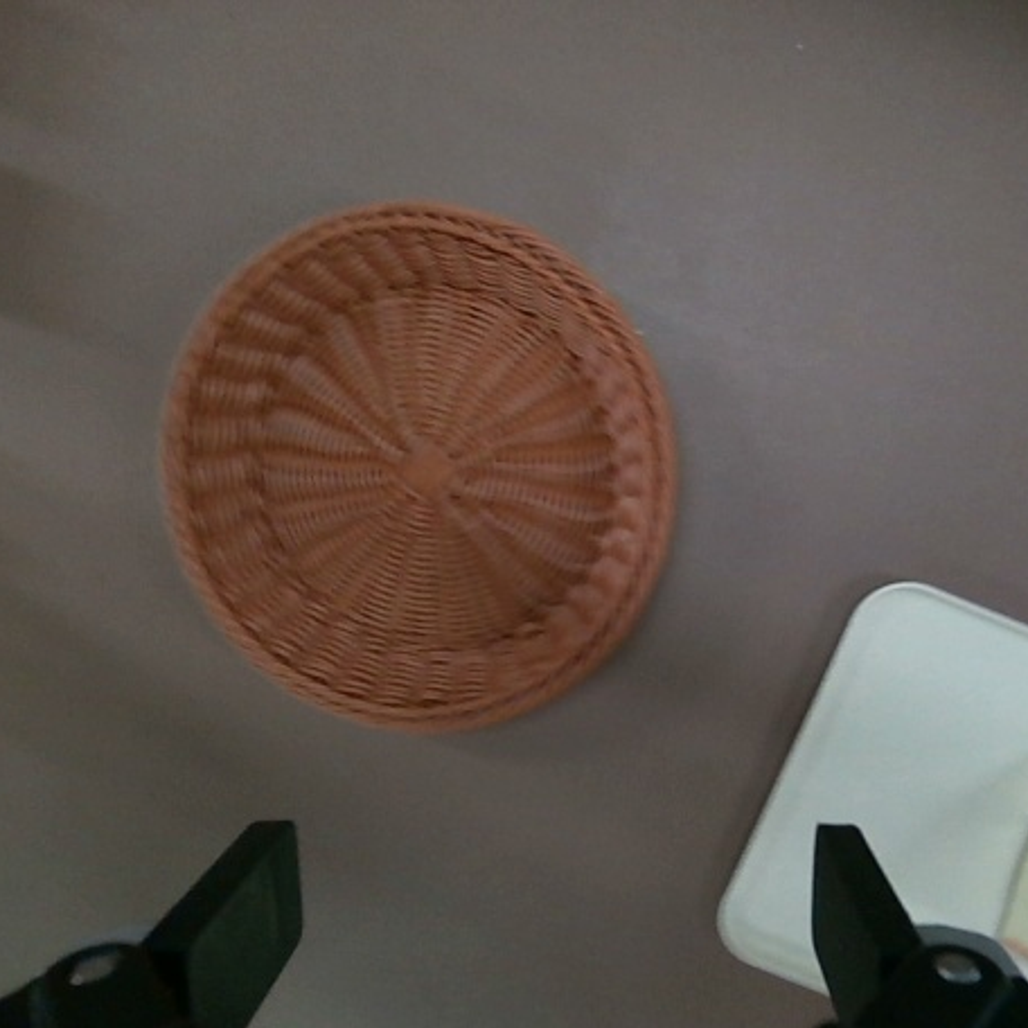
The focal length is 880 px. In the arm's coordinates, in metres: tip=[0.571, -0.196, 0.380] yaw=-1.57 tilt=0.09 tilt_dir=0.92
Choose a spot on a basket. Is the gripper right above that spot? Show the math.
Basket: at (420, 472)
Where the gripper would land: (647, 585)
Offset right in the picture ≈ -0.138 m
Offset up in the picture ≈ 0.062 m
Picture right, in the arm's axes = (cos(yaw), sin(yaw)) = (cos(-1.57), sin(-1.57)) = (0.001, -1.000)
Picture up, in the arm's axes = (-sin(yaw), cos(yaw)) = (1.000, 0.001)
Move = offset right * picture right + offset up * picture up = -0.138 * (0.001, -1.000) + 0.062 * (1.000, 0.001) = (0.062, 0.138) m
Goal = tip + move = (0.571, -0.196) + (0.062, 0.138) = (0.633, -0.058) m
Distance to move = sqrt(0.062^2 + 0.138^2) = 0.151 m
Lined up (within 0.02 m)? 0.151 >= 0.02, so no
